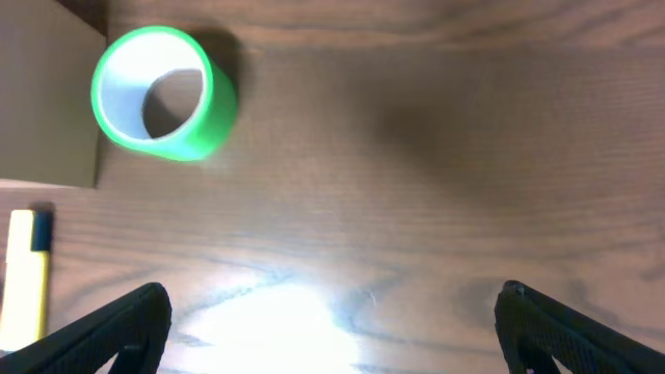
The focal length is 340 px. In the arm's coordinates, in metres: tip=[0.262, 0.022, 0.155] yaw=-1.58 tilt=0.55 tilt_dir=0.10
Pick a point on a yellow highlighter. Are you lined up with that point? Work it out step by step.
Yellow highlighter: pixel (28, 240)
Where the gripper would land: (344, 256)
Offset right in the image ≈ -0.252 m
Offset up in the image ≈ 0.010 m
Image right, in the arm's axes = (cos(yaw), sin(yaw)) = (cos(-1.58), sin(-1.58)) = (-0.009, -1.000)
Image up, in the arm's axes = (-sin(yaw), cos(yaw)) = (1.000, -0.009)
Move = offset right * image right + offset up * image up = -0.252 * (-0.009, -1.000) + 0.010 * (1.000, -0.009) = (0.012, 0.252) m
Goal = tip + move = (0.262, 0.022) + (0.012, 0.252) = (0.274, 0.274) m
Length of the move = sqrt(0.012^2 + 0.252^2) = 0.252 m
Lined up (within 0.02 m)? 0.252 >= 0.02, so no
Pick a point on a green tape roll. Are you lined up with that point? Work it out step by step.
Green tape roll: pixel (156, 51)
Where the gripper would land: (344, 256)
Offset right in the image ≈ -0.141 m
Offset up in the image ≈ 0.153 m
Image right, in the arm's axes = (cos(yaw), sin(yaw)) = (cos(-1.58), sin(-1.58)) = (-0.009, -1.000)
Image up, in the arm's axes = (-sin(yaw), cos(yaw)) = (1.000, -0.009)
Move = offset right * image right + offset up * image up = -0.141 * (-0.009, -1.000) + 0.153 * (1.000, -0.009) = (0.154, 0.140) m
Goal = tip + move = (0.262, 0.022) + (0.154, 0.140) = (0.416, 0.162) m
Length of the move = sqrt(0.154^2 + 0.140^2) = 0.208 m
Lined up (within 0.02 m)? 0.208 >= 0.02, so no
